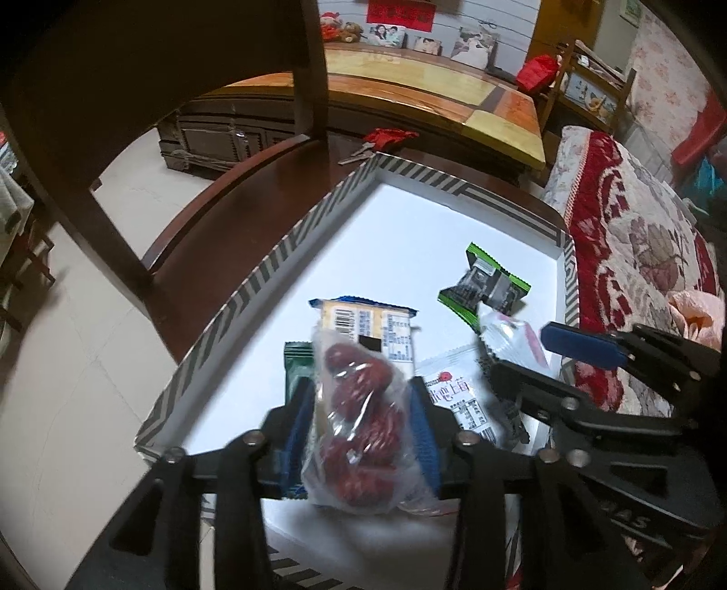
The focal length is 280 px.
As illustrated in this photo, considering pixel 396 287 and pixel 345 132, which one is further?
pixel 345 132

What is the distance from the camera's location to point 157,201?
35.84 inches

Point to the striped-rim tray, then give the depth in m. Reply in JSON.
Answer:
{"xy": [255, 282], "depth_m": 0.176}

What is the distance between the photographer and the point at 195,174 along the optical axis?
38.41 inches

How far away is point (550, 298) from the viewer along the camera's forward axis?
217 millimetres

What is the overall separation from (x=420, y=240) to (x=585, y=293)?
0.219 metres

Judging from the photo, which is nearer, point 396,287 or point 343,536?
point 343,536

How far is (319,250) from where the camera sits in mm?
227

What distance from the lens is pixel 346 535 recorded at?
12.5 cm

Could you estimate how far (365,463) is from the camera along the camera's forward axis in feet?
0.298

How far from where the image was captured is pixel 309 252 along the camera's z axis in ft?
0.725

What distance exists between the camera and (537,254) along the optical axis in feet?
0.800

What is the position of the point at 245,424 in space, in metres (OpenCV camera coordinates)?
(-0.072, 0.071, 0.156)

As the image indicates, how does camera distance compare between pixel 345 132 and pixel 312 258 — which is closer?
pixel 312 258

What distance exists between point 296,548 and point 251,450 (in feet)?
0.349

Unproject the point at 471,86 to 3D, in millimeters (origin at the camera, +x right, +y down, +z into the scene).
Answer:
(348, -707, 600)

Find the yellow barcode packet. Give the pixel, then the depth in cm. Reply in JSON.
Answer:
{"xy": [368, 331], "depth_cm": 16.3}

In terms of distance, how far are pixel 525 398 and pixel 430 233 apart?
185 millimetres

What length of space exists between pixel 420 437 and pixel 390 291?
138mm
